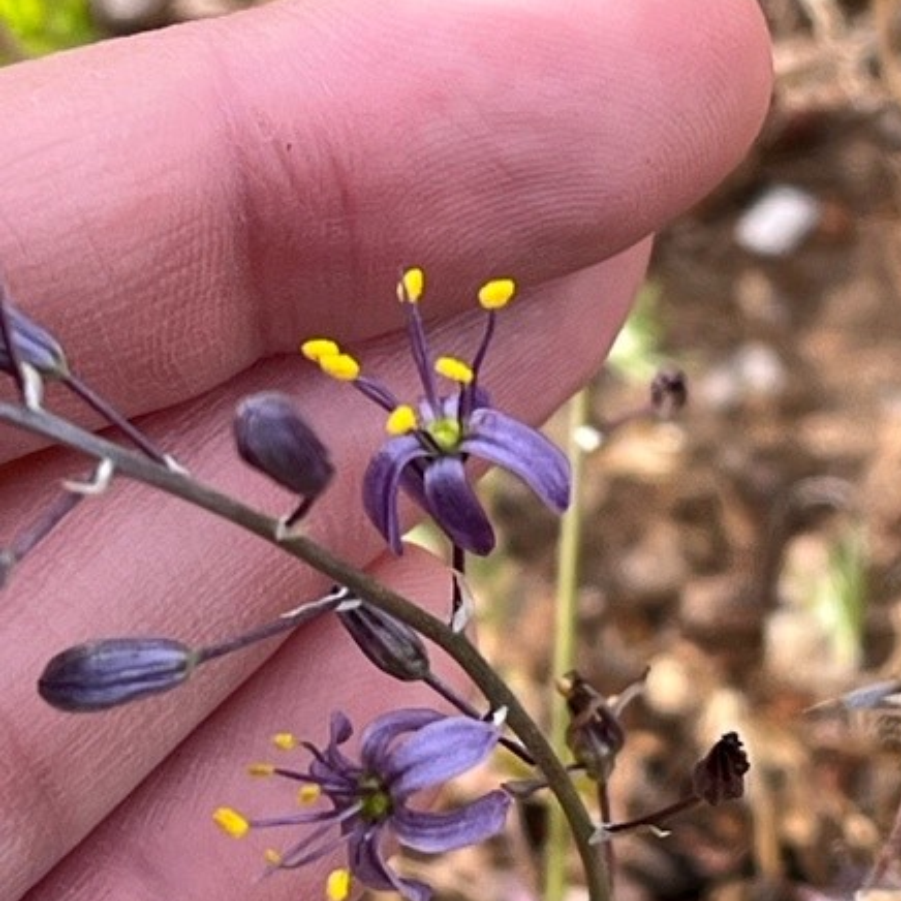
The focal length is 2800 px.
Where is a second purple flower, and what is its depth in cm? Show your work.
Position in the image: (445, 432)
Opposite edges: (401, 277), (494, 544)
Apparent size = √((494 − 401)² + (544 − 277)²) = 283 px
Actual size ≈ 2.0 cm
Depth = focal length × actual size ÷ apparent size = 2800 × 2.0 ÷ 283 = 19.8 cm
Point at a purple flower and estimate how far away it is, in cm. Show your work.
Position in the image: (383, 798)
Opposite edges: (232, 835), (494, 744)
Apparent size = √((494 − 232)² + (835 − 744)²) = 277 px
Actual size ≈ 1.9 cm
Depth = focal length × actual size ÷ apparent size = 2800 × 1.9 ÷ 277 = 19.2 cm
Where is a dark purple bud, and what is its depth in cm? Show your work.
Position in the image: (114, 672)
Opposite edges: (38, 689), (199, 656)
Apparent size = √((199 − 38)² + (689 − 656)²) = 164 px
Actual size ≈ 1.1 cm
Depth = focal length × actual size ÷ apparent size = 2800 × 1.1 ÷ 164 = 18.8 cm
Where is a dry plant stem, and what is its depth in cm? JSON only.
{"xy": [899, 819], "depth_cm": 22.5}
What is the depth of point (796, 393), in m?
0.33
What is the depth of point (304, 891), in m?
0.24
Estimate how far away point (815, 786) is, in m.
0.29
